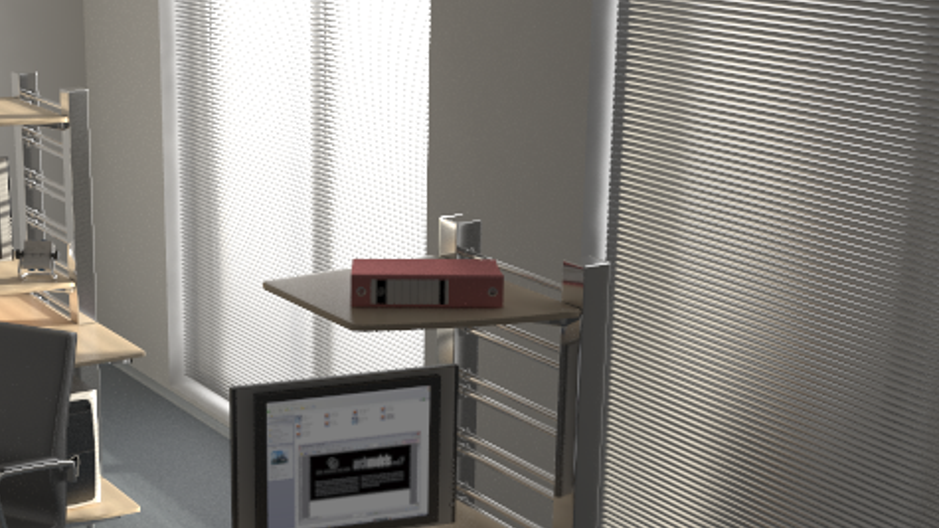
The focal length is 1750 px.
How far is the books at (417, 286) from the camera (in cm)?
381.2
